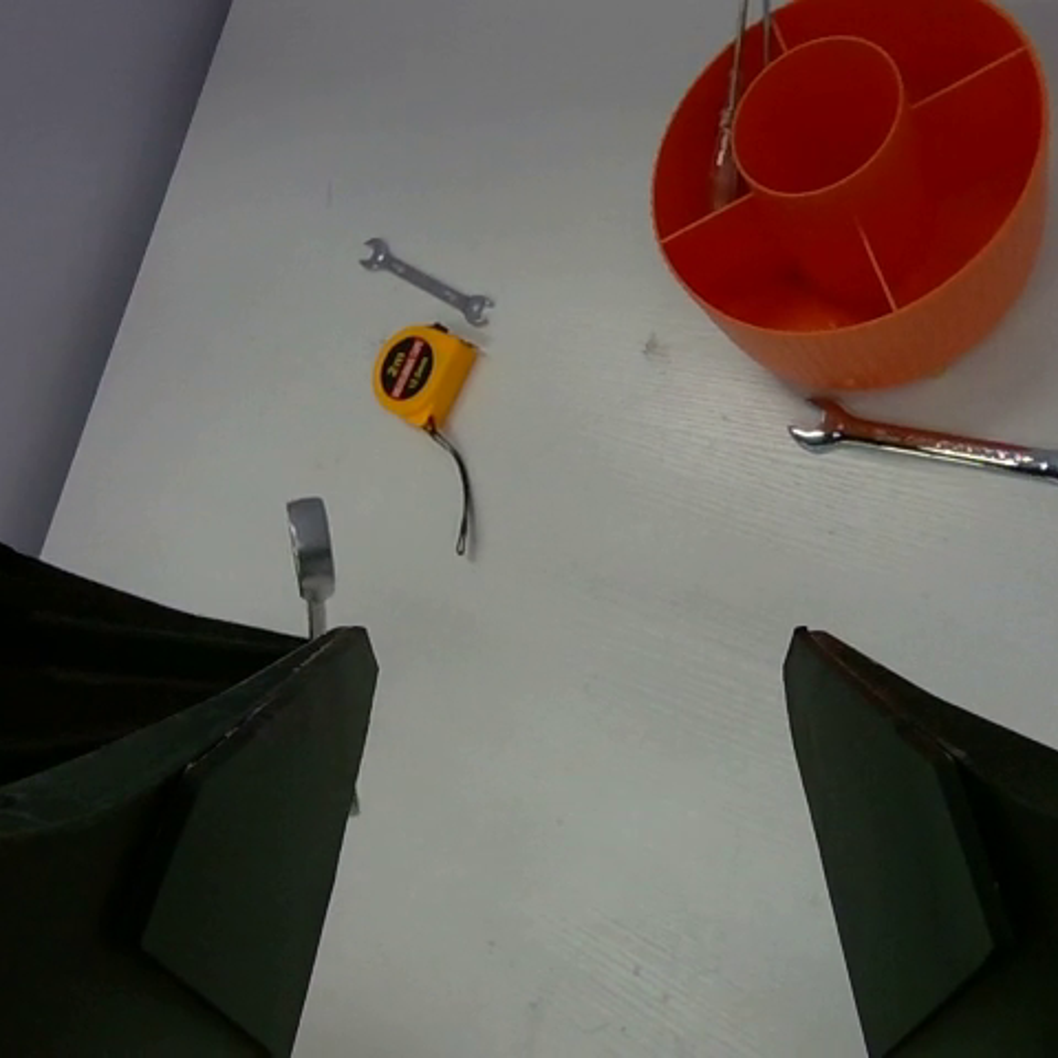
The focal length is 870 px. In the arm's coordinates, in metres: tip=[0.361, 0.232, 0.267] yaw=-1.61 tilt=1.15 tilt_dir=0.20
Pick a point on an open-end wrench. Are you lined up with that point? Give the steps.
Open-end wrench: pixel (979, 452)
Where the gripper would land if lowered straight down: (867, 699)
Error right in the image ≈ 0.055 m
Error up in the image ≈ 0.102 m
Image right, in the arm's axes = (cos(yaw), sin(yaw)) = (cos(-1.61), sin(-1.61)) = (-0.039, -0.999)
Image up, in the arm's axes = (-sin(yaw), cos(yaw)) = (0.999, -0.039)
Move = error right · image right + error up · image up = 0.055 · (-0.039, -0.999) + 0.102 · (0.999, -0.039) = (0.100, -0.059) m
New position = tip + move = (0.361, 0.232) + (0.100, -0.059) = (0.461, 0.173) m
Distance to move = √(0.100² + (-0.059)²) = 0.116 m
Lined up (within 0.02 m)? 0.116 ≥ 0.02, so no
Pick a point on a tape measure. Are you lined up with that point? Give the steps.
Tape measure: pixel (424, 371)
Where the gripper would land if lowered straight down: (867, 699)
Error right in the image ≈ -0.230 m
Error up in the image ≈ 0.190 m
Image right, in the arm's axes = (cos(yaw), sin(yaw)) = (cos(-1.61), sin(-1.61)) = (-0.039, -0.999)
Image up, in the arm's axes = (-sin(yaw), cos(yaw)) = (0.999, -0.039)
Move = error right · image right + error up · image up = -0.230 · (-0.039, -0.999) + 0.190 · (0.999, -0.039) = (0.199, 0.222) m
New position = tip + move = (0.361, 0.232) + (0.199, 0.222) = (0.560, 0.454) m
Distance to move = √(0.199² + 0.222²) = 0.298 m
Lined up (within 0.02 m)? 0.298 ≥ 0.02, so no
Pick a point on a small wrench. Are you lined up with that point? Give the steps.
Small wrench: pixel (428, 283)
Where the gripper would land if lowered straight down: (867, 699)
Error right in the image ≈ -0.243 m
Error up in the image ≈ 0.259 m
Image right, in the arm's axes = (cos(yaw), sin(yaw)) = (cos(-1.61), sin(-1.61)) = (-0.039, -0.999)
Image up, in the arm's axes = (-sin(yaw), cos(yaw)) = (0.999, -0.039)
Move = error right · image right + error up · image up = -0.243 · (-0.039, -0.999) + 0.259 · (0.999, -0.039) = (0.268, 0.233) m
New position = tip + move = (0.361, 0.232) + (0.268, 0.233) = (0.629, 0.465) m
Distance to move = √(0.268² + 0.233²) = 0.355 m
Lined up (within 0.02 m)? 0.355 ≥ 0.02, so no
